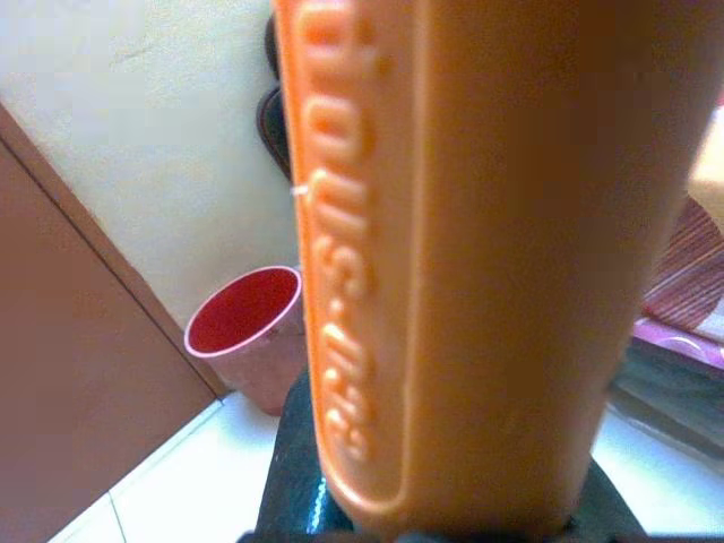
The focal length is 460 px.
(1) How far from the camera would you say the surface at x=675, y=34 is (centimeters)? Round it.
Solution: 4 cm, roughly.
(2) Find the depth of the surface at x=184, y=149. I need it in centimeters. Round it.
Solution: I'd say 98 cm.
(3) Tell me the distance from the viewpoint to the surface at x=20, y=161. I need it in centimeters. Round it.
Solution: About 84 cm from the camera.
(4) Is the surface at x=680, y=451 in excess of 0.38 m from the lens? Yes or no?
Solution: yes
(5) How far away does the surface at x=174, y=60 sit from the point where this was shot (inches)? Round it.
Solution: It's roughly 36 in from the lens.
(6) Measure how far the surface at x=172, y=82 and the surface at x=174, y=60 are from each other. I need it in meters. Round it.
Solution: Roughly 0.04 m.
